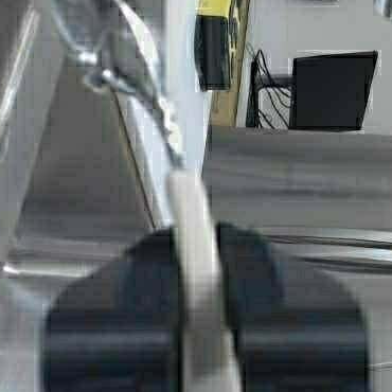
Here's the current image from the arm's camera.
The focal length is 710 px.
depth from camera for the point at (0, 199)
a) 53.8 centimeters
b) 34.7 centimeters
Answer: b) 34.7 centimeters
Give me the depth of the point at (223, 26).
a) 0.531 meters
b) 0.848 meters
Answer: b) 0.848 meters
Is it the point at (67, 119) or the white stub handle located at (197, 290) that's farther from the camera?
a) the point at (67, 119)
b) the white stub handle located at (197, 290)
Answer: a) the point at (67, 119)
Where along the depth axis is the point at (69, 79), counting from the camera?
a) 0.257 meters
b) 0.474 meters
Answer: b) 0.474 meters
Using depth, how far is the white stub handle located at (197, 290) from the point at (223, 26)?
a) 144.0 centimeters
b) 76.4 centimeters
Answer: b) 76.4 centimeters
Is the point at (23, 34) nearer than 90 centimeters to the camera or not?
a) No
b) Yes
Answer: b) Yes
